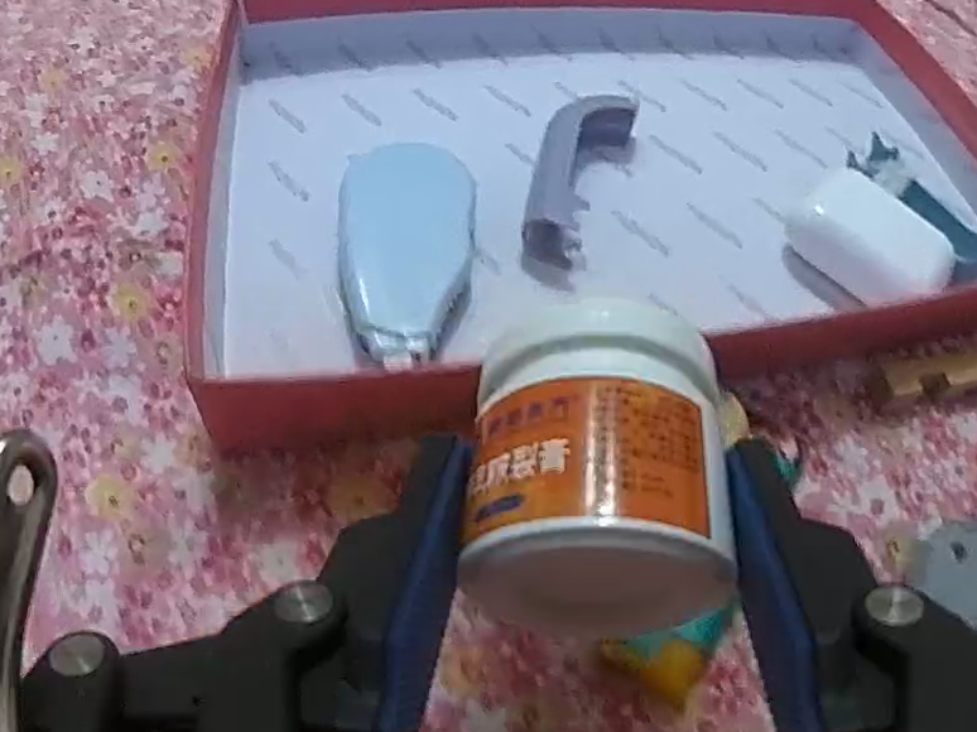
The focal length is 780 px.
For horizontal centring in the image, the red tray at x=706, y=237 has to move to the left.
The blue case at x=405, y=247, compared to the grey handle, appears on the left side in the image.
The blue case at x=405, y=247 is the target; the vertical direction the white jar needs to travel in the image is up.
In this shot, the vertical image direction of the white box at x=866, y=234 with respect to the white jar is up.
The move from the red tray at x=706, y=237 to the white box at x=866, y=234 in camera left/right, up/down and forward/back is 50 millimetres right, 1 millimetre up and 15 millimetres back.
